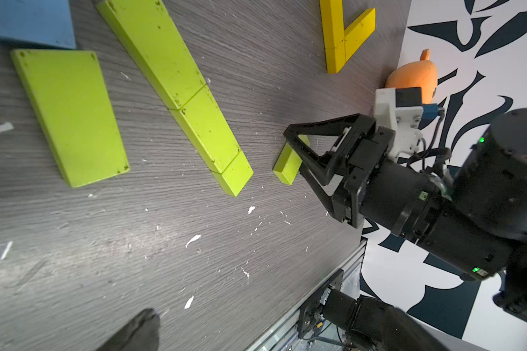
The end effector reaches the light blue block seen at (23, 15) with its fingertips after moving 10 cm to the left, 10 cm up and 6 cm forward.
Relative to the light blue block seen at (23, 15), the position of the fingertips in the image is lower.
